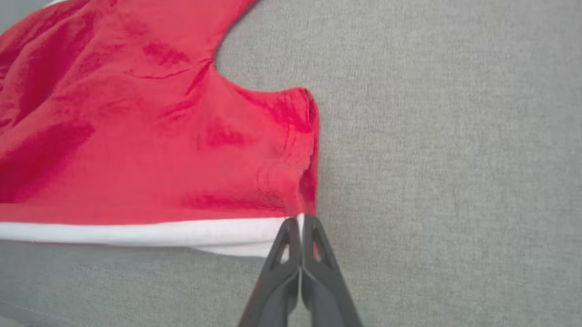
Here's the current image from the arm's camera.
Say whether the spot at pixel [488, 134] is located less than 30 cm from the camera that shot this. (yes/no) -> Yes
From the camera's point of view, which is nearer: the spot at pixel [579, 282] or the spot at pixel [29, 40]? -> The spot at pixel [579, 282]
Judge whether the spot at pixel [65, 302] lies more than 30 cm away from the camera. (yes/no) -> No
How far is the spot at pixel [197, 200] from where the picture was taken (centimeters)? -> About 18.3 cm
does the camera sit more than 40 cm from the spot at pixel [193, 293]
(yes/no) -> No
